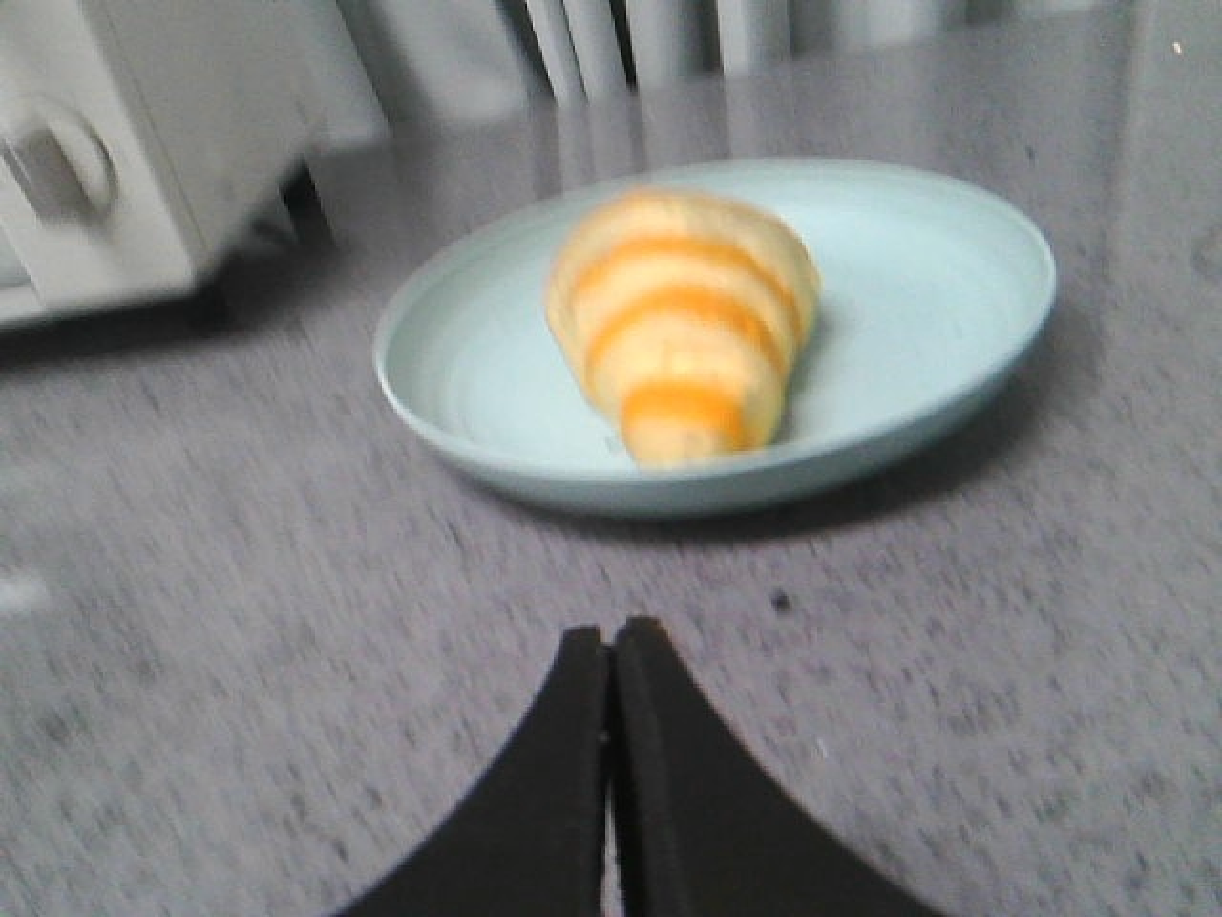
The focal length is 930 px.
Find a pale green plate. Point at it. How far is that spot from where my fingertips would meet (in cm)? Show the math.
Where the fingertips would meet: at (623, 692), depth ≈ 11.7 cm
Pale green plate: at (940, 276), depth ≈ 30.8 cm
Ahead = object depth − fingertip depth = 30.8 − 11.7 = 19.1 cm
Right of the fingertips ≈ 10.5 cm
Down from the fingertips ≈ -8.5 cm
Distance = √(ahead² + right² + down²) = √(19.1² + 10.5² + (-8.5)²) = 23.4 cm
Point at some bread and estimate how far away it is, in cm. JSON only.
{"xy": [680, 291], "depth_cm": 25.1}
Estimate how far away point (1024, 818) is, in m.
0.155
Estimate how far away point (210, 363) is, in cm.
36.7
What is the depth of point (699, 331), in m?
0.242
